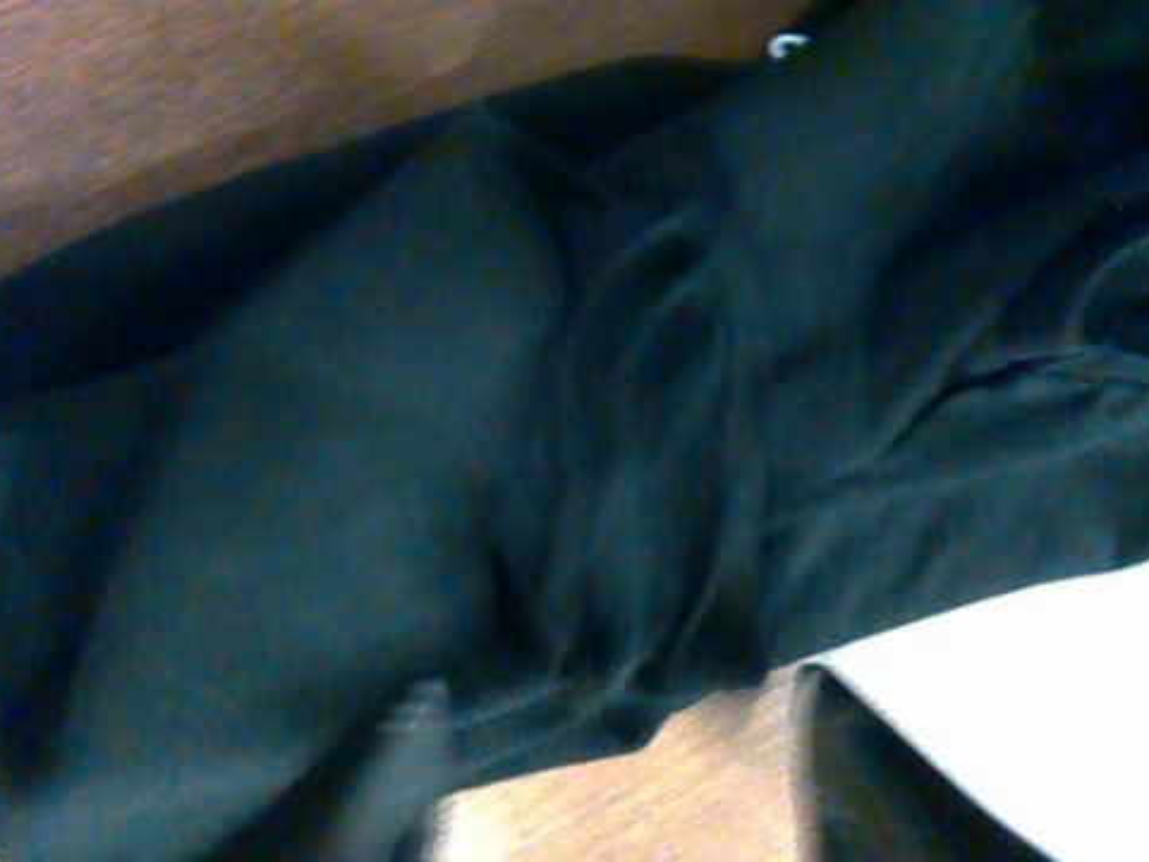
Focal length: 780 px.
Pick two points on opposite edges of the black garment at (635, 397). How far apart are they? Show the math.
Physical size ≈ 16.3 cm
Opposite edges: (529, 93), (736, 683)
Apparent size = √((736 - 529)² + (683 - 93)²) = 625 px
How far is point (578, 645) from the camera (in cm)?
19.6
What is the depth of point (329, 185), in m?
0.153
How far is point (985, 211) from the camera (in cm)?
19.6
